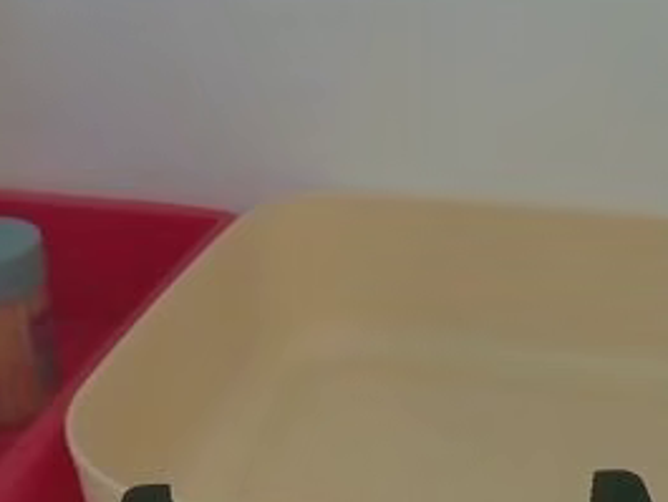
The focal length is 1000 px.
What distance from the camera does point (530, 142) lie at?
469mm

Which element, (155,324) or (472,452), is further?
(472,452)

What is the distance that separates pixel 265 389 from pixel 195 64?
0.162 meters

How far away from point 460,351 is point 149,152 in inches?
7.42

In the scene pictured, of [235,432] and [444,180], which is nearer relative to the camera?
[235,432]

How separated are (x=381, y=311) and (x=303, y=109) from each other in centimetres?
10.9

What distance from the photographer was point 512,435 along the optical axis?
0.439 m

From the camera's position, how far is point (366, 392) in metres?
0.471

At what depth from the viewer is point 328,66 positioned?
47.7 cm

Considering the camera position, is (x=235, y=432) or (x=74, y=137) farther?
(x=74, y=137)

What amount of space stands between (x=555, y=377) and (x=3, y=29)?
0.326m

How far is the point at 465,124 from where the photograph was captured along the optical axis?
47.3 cm

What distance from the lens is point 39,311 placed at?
433 mm

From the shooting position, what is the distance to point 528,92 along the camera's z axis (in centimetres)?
46.0

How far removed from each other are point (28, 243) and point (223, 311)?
0.288ft

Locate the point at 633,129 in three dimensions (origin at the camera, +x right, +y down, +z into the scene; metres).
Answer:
(0.137, -0.055, 0.456)

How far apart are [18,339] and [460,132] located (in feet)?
0.728

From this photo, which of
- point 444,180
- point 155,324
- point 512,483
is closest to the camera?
point 155,324

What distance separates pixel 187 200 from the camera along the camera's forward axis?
52.1cm

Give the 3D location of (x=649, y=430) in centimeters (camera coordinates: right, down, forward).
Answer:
(14.1, 8.0, 44.3)

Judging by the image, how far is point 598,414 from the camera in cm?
45.3

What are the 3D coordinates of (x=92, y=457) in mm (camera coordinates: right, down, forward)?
(-77, 66, 315)

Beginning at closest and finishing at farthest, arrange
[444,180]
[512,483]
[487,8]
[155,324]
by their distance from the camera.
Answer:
[155,324], [512,483], [487,8], [444,180]
